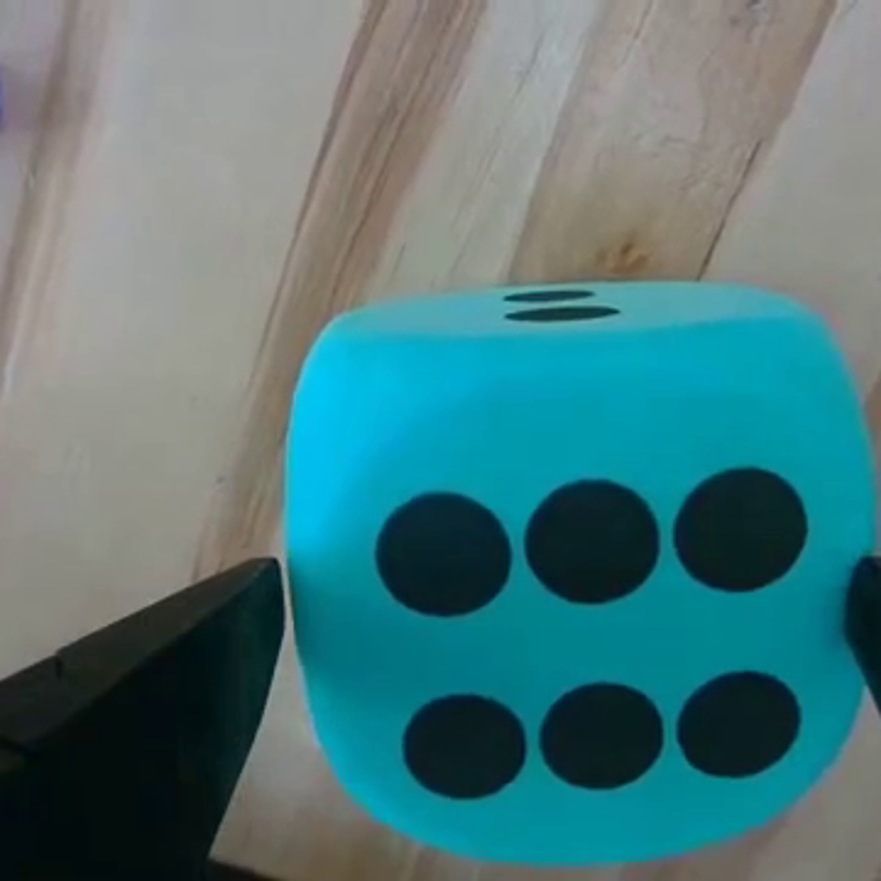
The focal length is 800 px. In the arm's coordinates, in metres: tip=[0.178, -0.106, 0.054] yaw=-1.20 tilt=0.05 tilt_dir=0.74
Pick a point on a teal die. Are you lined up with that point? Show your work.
Teal die: pixel (583, 480)
Going straight down, the gripper lands at: (569, 584)
Error right in the picture ≈ 0.001 m
Error up in the picture ≈ 0.018 m
Picture right, in the arm's axes = (cos(yaw), sin(yaw)) = (cos(-1.20), sin(-1.20)) = (0.362, -0.932)
Picture up, in the arm's axes = (-sin(yaw), cos(yaw)) = (0.932, 0.362)
Move = error right × picture right + error up × picture up = 0.001 × (0.362, -0.932) + 0.018 × (0.932, 0.362) = (0.017, 0.006) m
Goal = tip + move = (0.178, -0.106) + (0.017, 0.006) = (0.195, -0.100) m
Distance to move = √(0.017² + 0.006²) = 0.018 m
Lined up (within 0.02 m)? 0.018 < 0.02, so yes
